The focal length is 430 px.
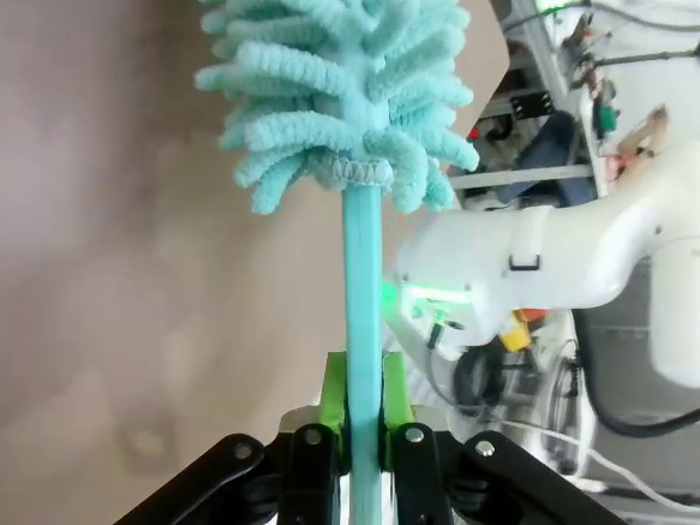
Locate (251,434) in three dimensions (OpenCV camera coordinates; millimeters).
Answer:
(-46, 79, 188)

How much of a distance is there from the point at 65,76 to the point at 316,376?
18.3 centimetres

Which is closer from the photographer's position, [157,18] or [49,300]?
[49,300]

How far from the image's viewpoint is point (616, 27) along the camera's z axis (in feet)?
4.796

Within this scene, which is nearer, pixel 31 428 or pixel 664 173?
pixel 31 428

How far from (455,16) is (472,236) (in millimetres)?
348

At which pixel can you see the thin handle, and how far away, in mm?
(360, 286), 115 mm

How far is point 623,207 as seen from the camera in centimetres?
34.5

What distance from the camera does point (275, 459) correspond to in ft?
0.319

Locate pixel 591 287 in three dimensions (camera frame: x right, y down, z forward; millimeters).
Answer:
(225, 22, 362)

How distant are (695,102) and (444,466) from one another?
2.864m

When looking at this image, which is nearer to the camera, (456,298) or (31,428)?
(31,428)

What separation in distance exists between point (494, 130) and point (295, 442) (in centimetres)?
173.0

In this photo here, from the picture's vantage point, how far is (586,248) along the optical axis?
36.0 cm

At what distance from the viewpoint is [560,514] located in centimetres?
7.1

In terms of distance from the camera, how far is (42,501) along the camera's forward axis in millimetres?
115

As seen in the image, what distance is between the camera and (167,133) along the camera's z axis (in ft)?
0.542

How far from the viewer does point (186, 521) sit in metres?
0.074
